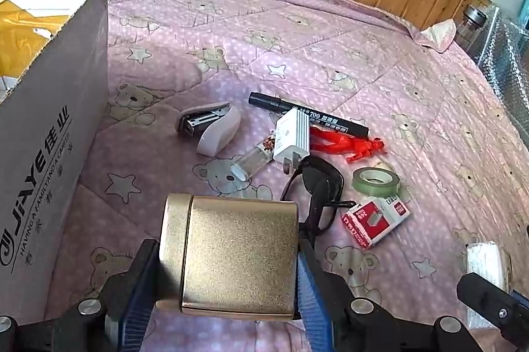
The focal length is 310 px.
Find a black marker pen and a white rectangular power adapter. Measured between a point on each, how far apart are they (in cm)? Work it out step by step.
Black marker pen: pixel (257, 99), depth: about 32.9 cm
White rectangular power adapter: pixel (291, 145), depth: about 26.2 cm
Difference across the image: about 5.8 cm
Depth difference = 32.9 - 26.2 = 6.7 cm
Total distance = sqrt(difference across the image^2 + depth difference^2) = sqrt(5.8^2 + 6.7^2) = 8.9 cm
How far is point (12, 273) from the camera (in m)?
0.123
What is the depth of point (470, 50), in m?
0.615
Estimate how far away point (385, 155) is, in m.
0.330
